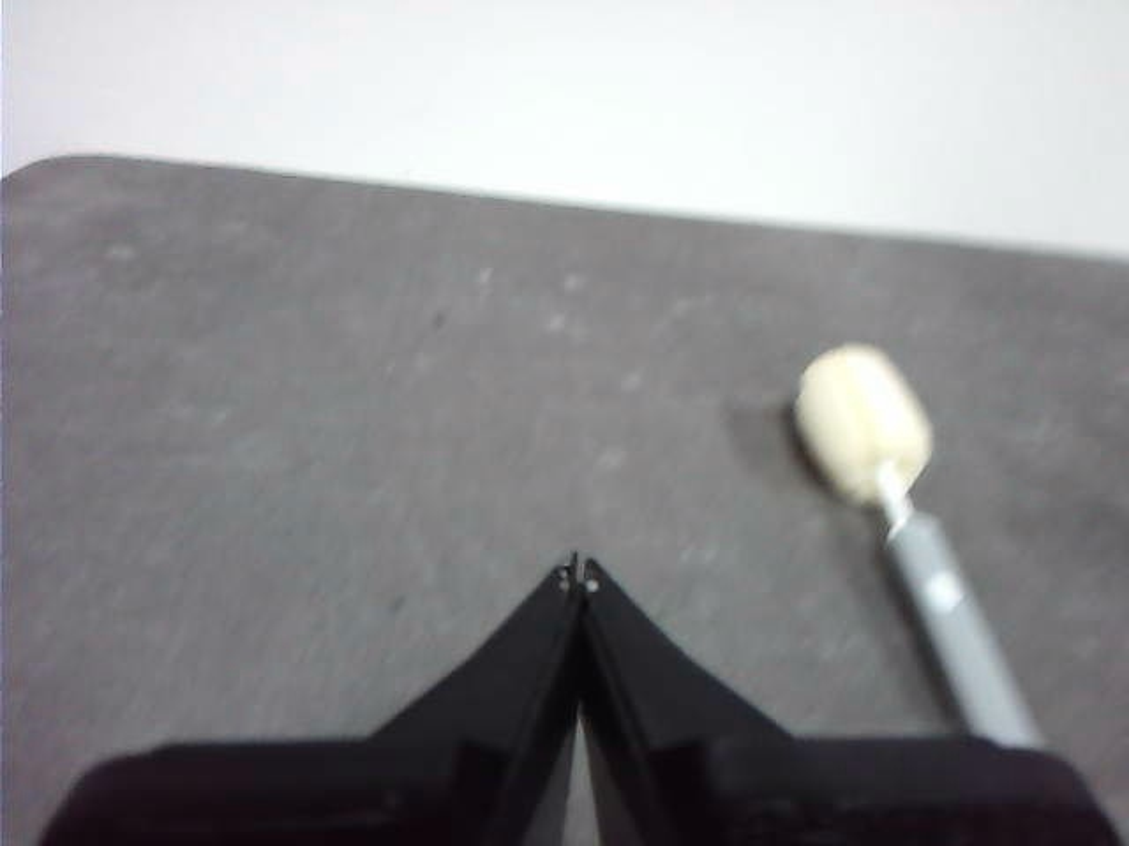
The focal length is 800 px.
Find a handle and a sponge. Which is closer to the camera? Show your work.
Handle: pixel (994, 709), depth ≈ 28.7 cm
Sponge: pixel (859, 418), depth ≈ 38.7 cm
Compare the depths: 28.7 < 38.7
Closer to the camera: handle
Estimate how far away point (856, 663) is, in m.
0.307
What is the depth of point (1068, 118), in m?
0.724
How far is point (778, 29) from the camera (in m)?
0.662
